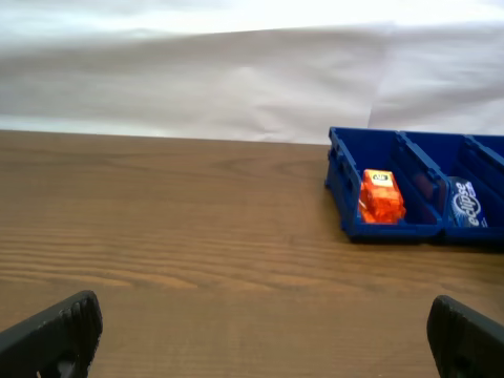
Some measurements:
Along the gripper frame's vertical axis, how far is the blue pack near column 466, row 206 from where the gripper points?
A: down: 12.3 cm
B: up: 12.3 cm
A
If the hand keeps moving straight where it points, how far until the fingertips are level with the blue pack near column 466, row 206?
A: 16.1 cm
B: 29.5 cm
B
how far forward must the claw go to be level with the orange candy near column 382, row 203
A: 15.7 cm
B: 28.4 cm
B
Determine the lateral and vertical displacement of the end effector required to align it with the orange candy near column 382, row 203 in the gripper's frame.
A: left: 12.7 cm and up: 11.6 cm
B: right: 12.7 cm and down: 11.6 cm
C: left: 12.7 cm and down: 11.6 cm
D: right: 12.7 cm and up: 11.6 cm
B
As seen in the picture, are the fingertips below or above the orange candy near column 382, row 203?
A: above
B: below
B
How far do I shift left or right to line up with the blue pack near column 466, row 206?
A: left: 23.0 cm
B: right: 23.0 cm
B
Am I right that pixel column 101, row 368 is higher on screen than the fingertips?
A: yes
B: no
B
